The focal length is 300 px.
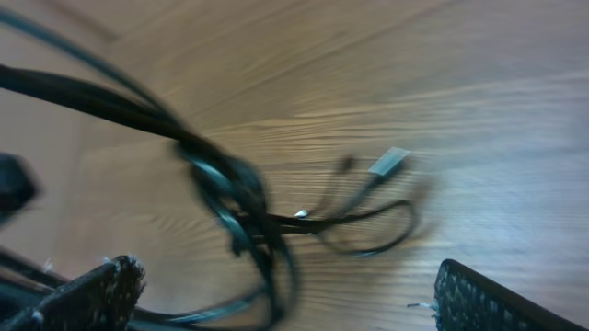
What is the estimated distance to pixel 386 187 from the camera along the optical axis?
33.6 centimetres

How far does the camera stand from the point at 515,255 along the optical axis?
0.841 ft

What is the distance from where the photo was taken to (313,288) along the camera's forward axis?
35.5 cm

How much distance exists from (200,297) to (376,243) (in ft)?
0.964

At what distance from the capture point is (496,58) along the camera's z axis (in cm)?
30.3

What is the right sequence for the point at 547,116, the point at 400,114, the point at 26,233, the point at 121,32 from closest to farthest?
the point at 547,116, the point at 400,114, the point at 26,233, the point at 121,32

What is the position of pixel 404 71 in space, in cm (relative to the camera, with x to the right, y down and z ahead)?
(13.6, -11.2, 35.8)

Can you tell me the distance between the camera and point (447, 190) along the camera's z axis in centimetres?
29.9

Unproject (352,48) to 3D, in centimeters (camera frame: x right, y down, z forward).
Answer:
(8.3, -16.0, 41.0)

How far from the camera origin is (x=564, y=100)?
0.264 metres

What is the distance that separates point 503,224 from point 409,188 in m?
0.088

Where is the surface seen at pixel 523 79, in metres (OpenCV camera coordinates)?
(0.224, -0.082, 0.286)

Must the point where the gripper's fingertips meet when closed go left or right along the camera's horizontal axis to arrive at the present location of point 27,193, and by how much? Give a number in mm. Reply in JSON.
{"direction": "left", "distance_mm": 82}

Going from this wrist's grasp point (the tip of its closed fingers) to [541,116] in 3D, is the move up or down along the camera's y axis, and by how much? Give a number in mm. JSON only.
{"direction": "up", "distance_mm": 79}

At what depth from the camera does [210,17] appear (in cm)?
64.8

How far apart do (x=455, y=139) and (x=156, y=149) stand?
564mm

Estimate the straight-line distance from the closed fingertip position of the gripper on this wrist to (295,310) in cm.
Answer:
30.3

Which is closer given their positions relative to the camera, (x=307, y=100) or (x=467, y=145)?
(x=467, y=145)

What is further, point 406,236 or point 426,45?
point 426,45

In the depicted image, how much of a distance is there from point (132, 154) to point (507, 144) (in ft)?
2.345

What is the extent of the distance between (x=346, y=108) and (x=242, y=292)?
28.8 cm

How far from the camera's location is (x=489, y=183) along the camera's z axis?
28.0 cm

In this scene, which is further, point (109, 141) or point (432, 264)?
point (109, 141)

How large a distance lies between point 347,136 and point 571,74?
218mm

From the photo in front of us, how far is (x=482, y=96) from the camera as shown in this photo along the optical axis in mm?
302

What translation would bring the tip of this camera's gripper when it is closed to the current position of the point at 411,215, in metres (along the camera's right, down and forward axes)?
(0.126, 0.019, 0.218)

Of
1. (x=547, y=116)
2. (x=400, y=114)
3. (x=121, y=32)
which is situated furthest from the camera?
(x=121, y=32)
